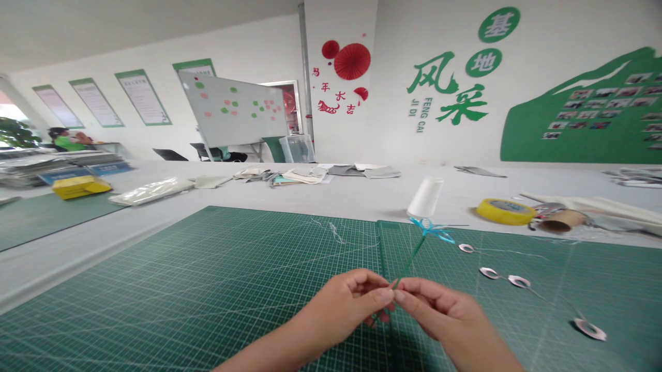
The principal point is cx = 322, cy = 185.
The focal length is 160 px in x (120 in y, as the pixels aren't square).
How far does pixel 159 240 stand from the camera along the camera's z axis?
445 millimetres

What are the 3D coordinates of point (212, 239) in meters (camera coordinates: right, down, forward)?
(-0.300, 0.195, 0.437)

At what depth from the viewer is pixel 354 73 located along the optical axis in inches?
82.06

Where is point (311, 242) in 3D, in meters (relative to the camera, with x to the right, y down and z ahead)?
(-0.028, 0.190, 0.401)

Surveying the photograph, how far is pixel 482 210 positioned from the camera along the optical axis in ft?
1.658

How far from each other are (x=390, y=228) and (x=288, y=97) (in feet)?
11.377

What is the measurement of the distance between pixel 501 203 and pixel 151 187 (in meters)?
1.440

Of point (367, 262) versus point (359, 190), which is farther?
point (359, 190)

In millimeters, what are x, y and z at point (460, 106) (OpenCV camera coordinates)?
(2112, -1581, 2432)

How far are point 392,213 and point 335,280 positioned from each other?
39.3 centimetres

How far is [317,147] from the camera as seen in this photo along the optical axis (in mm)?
2891

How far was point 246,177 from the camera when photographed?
36.81 inches

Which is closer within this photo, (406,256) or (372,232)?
(406,256)

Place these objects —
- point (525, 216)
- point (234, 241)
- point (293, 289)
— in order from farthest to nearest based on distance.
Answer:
point (525, 216) > point (234, 241) > point (293, 289)

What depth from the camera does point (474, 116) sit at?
2462 mm

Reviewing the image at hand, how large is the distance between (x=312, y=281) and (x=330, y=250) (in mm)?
90

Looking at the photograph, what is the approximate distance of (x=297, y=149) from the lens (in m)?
2.838

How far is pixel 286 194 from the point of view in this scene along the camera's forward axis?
0.701m

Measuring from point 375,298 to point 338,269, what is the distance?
0.515 ft

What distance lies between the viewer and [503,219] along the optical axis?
479mm

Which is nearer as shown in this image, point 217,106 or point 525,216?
point 525,216

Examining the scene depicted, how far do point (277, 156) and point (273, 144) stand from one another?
10.26 inches

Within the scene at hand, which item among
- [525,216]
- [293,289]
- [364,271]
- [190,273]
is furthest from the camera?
[525,216]
